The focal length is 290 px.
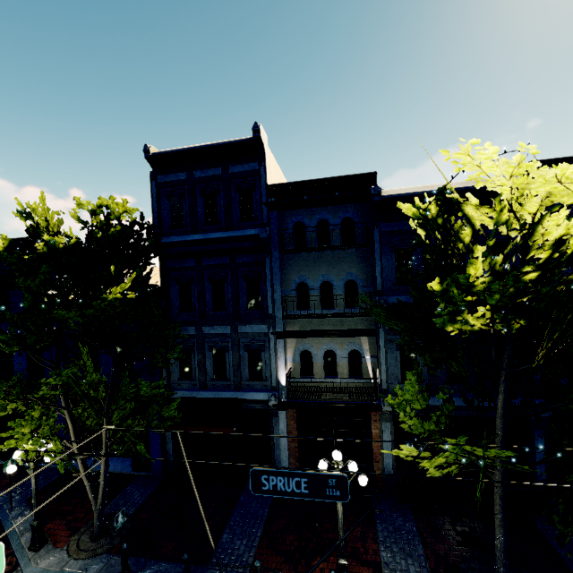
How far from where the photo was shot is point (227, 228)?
39.7 ft

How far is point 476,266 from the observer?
5.54 m

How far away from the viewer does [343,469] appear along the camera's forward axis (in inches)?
452

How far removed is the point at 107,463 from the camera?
31.8ft

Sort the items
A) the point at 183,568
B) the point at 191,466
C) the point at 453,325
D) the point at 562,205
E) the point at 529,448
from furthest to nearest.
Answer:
the point at 191,466
the point at 562,205
the point at 183,568
the point at 453,325
the point at 529,448

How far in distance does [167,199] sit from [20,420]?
9.24 metres

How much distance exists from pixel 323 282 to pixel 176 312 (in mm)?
6846

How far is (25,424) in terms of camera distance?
26.5ft

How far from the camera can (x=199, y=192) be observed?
12.5 metres

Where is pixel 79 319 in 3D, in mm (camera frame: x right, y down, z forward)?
(-6138, 968, 8484)

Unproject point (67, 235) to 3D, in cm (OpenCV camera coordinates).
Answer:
(-686, -159, 898)

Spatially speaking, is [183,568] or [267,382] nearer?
[183,568]

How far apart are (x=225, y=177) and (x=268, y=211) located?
2400 millimetres

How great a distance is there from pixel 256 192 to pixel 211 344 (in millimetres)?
6746

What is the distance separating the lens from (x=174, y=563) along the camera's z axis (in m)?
8.57

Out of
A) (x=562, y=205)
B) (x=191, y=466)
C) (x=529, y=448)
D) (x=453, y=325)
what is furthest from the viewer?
(x=191, y=466)

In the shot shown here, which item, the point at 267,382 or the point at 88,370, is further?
the point at 267,382

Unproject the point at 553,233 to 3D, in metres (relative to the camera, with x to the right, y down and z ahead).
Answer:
(4.26, -0.85, 4.57)

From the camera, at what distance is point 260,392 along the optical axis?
467 inches

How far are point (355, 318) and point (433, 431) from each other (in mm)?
4605

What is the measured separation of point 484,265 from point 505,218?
83 centimetres

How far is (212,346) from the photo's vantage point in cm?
1249

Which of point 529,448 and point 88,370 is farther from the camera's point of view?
point 88,370
